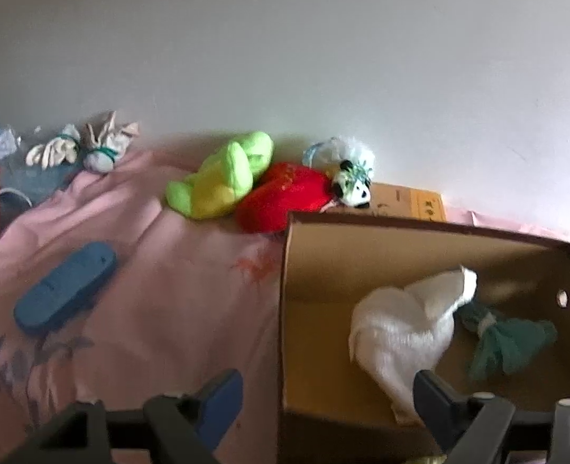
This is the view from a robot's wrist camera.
Query: between the spot at pixel (505, 137) and the spot at pixel (170, 97) which is further from camera
Result: Comparing the spot at pixel (170, 97) and the spot at pixel (505, 137), the more distant object is the spot at pixel (170, 97).
Query: Can you tell how far the spot at pixel (263, 207) is from the camera, in cm? No need to be exact.
Result: Relative to the camera, the spot at pixel (263, 207) sits at a depth of 51 centimeters.
Query: How far off is the spot at pixel (527, 34) from whoever took this picture, in cm? No need to be exact.
Result: By my estimate, the spot at pixel (527, 34) is 46 centimeters from the camera.
Query: what depth is the spot at pixel (294, 28) at
Measure in cm. No need to be exact.
Result: The range from the camera to the spot at pixel (294, 28) is 55 centimeters.
Query: Work out how far the spot at pixel (505, 137) is from the spot at pixel (294, 28). Measure in cm. No need to be exact.
Result: Going straight from the spot at pixel (505, 137) to the spot at pixel (294, 28) covers 37 centimeters.
Query: What's the distance to the spot at pixel (354, 339) from the camera position, in cm? No need to be exact.
Result: In camera coordinates, the spot at pixel (354, 339) has a depth of 32 centimeters.
Query: need distance the spot at pixel (354, 339) to the spot at pixel (170, 97)
Measure in cm. No need to be exact.
Result: As the crow flies, the spot at pixel (354, 339) to the spot at pixel (170, 97) is 53 centimeters.
